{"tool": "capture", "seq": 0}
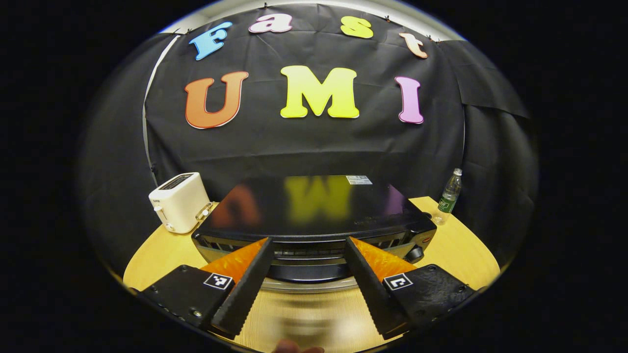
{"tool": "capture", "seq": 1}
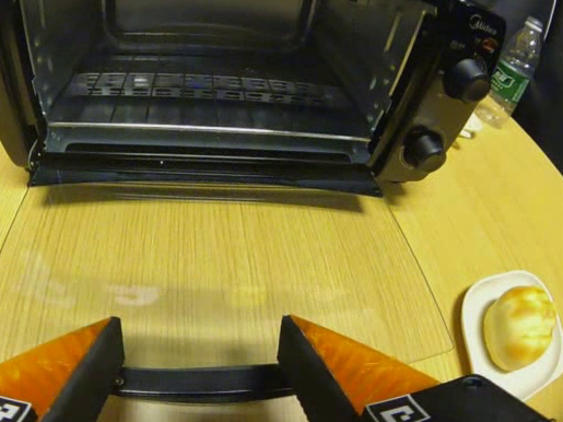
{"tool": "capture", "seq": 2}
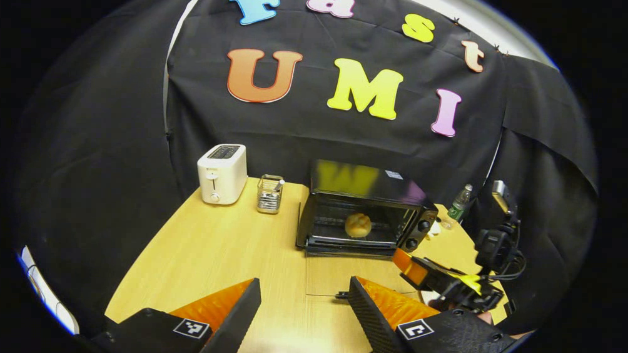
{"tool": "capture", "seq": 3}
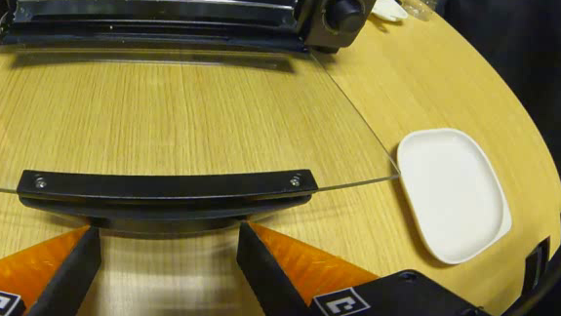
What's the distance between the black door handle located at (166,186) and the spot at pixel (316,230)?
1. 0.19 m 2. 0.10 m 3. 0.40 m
2
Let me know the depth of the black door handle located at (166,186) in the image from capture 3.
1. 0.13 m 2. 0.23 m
1
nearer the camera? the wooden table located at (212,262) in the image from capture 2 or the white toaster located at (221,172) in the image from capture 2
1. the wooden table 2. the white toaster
1
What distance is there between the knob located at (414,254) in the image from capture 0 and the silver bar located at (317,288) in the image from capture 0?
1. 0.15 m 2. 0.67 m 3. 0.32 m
1
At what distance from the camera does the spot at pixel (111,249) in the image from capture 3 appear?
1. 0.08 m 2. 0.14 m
2
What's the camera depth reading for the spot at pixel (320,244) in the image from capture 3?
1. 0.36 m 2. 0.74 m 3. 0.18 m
3
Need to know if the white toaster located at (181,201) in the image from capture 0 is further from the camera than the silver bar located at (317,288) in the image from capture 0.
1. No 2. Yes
2
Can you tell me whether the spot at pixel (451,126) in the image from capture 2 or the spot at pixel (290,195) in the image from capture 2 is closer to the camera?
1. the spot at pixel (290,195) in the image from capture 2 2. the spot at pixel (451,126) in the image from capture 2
1
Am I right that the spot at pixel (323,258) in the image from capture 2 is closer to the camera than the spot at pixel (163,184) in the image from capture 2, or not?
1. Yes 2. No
1
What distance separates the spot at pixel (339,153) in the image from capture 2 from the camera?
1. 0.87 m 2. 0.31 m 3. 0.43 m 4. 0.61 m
1
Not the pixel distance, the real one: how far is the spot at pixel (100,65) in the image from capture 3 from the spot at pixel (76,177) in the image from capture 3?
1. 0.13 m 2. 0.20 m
1
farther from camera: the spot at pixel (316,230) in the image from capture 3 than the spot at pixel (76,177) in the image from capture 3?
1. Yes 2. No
1
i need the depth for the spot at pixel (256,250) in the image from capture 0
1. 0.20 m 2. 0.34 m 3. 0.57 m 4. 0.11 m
4
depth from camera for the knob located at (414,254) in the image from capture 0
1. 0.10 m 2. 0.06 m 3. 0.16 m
3
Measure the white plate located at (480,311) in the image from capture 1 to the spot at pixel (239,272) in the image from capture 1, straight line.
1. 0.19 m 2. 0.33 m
1
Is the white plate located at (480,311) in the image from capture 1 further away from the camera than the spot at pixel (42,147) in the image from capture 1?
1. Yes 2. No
1
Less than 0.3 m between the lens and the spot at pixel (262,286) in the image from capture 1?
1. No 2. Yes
2
